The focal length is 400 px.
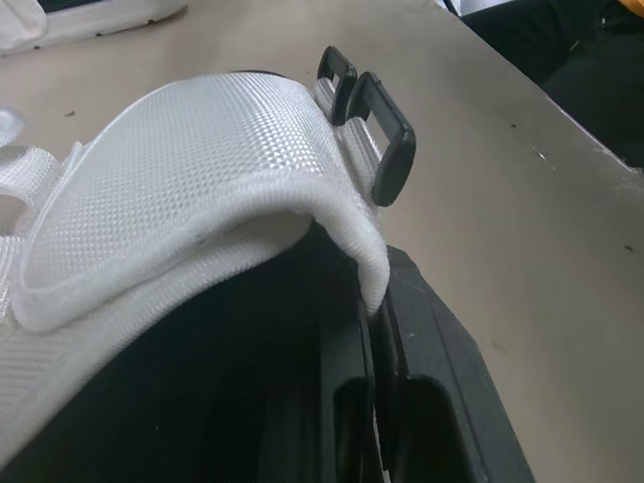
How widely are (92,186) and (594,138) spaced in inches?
6.73

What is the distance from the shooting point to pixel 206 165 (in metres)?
0.063

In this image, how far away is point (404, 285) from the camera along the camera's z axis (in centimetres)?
7.1

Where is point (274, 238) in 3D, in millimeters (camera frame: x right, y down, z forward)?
(-8, 0, 64)

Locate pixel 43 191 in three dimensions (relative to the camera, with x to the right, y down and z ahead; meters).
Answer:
(-0.073, -0.012, 0.101)

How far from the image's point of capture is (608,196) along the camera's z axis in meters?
0.132

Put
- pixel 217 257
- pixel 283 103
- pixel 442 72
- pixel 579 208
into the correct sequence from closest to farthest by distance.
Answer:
1. pixel 217 257
2. pixel 283 103
3. pixel 579 208
4. pixel 442 72

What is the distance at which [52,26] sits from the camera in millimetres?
300

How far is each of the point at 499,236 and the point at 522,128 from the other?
6.4 cm

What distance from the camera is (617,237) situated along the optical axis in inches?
4.73

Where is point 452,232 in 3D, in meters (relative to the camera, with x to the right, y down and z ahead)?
(0.042, -0.002, 0.130)

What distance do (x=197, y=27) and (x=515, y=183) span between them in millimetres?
267

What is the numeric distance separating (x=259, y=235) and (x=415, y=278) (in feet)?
0.100

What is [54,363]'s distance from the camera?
0.201ft

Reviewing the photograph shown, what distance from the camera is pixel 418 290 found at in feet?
0.233

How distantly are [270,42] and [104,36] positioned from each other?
15.6cm

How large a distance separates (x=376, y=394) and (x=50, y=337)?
0.053 m

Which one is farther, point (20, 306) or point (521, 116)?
point (521, 116)

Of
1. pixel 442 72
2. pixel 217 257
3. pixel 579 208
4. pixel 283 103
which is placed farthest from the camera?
pixel 442 72

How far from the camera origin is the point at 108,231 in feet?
0.203

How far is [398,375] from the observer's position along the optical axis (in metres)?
0.059

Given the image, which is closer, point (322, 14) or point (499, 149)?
point (499, 149)

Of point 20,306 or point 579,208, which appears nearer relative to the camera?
point 20,306
